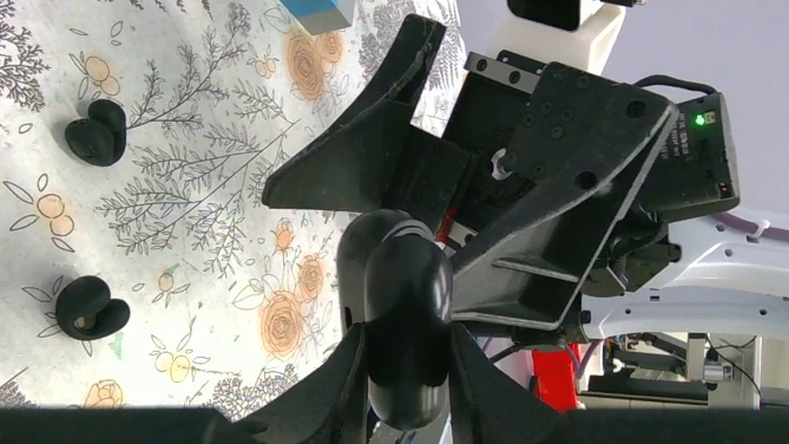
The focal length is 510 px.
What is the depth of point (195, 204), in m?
0.251
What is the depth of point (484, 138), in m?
0.256
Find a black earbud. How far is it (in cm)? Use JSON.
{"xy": [97, 132], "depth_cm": 19.3}
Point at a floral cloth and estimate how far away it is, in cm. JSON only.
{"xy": [184, 46], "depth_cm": 24.7}
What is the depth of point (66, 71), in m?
0.195
